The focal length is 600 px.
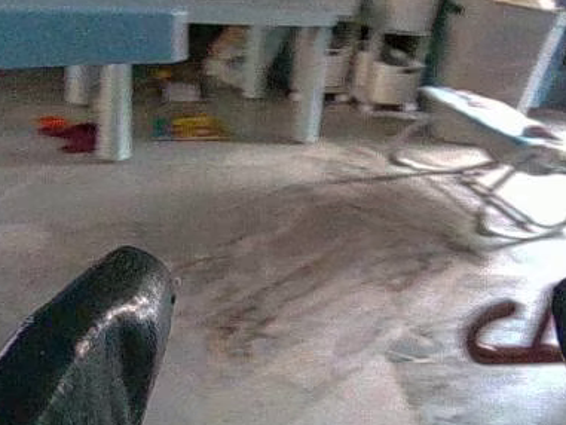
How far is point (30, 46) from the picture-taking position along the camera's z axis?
438mm

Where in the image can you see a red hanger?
(522, 355)

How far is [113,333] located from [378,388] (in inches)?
43.50

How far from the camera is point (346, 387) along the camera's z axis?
110.8cm

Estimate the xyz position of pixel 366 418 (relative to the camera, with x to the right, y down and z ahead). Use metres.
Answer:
(0.149, 0.368, 1.050)

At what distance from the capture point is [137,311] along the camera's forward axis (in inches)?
3.30

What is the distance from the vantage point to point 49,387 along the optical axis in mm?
63

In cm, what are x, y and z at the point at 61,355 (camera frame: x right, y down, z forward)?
(-2.4, 1.6, 6.7)

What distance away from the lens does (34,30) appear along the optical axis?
17.13 inches

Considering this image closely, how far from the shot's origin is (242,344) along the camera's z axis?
1.17 meters

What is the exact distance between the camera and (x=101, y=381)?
73 mm

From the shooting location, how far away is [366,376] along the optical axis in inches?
44.80
